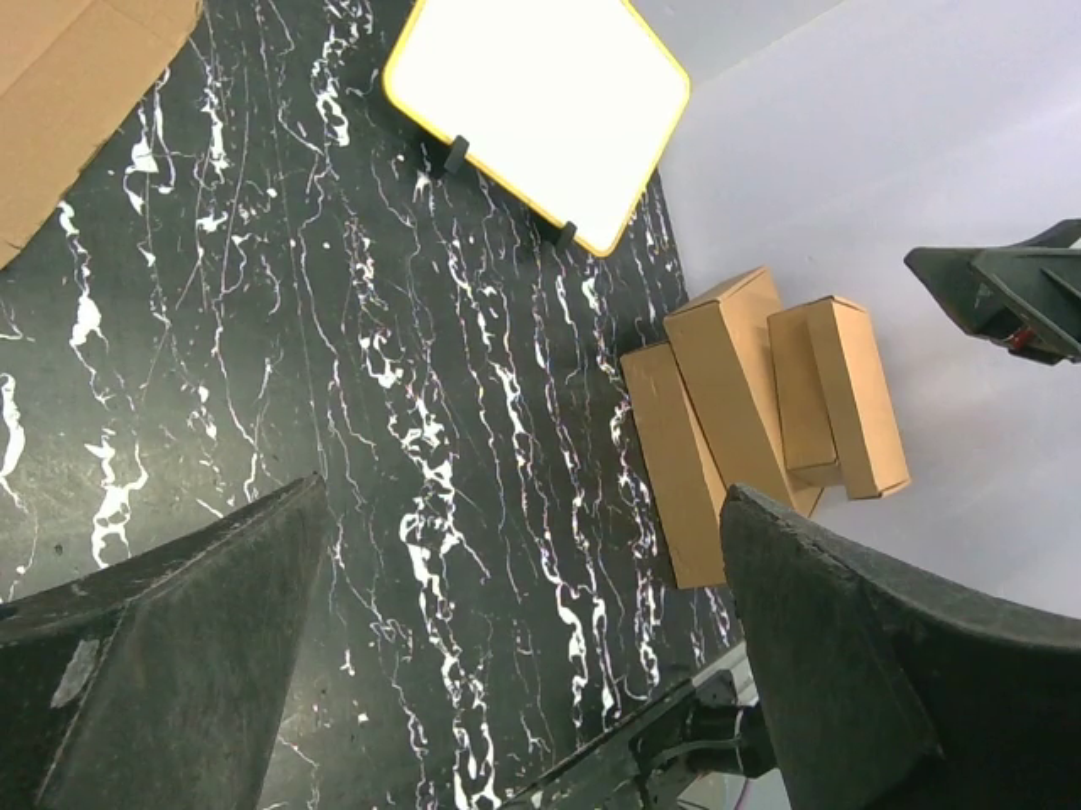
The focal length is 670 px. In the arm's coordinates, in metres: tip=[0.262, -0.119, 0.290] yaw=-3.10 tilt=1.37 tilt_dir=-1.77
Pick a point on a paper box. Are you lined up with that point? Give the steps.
Paper box: at (80, 59)
Spot straight below the gripper: (98, 586)
Error right in the picture ≈ -0.076 m
Error up in the picture ≈ 0.280 m
Picture right, in the arm's axes = (cos(yaw), sin(yaw)) = (cos(-3.10), sin(-3.10)) = (-0.999, -0.042)
Picture up, in the arm's axes = (-sin(yaw), cos(yaw)) = (0.042, -0.999)
Move = error right × picture right + error up × picture up = -0.076 × (-0.999, -0.042) + 0.280 × (0.042, -0.999) = (0.088, -0.277) m
New position = tip + move = (0.262, -0.119) + (0.088, -0.277) = (0.350, -0.396) m
Length of the move = √(0.088² + (-0.277)²) = 0.291 m
Lined up (within 0.02 m)? 0.291 ≥ 0.02, so no
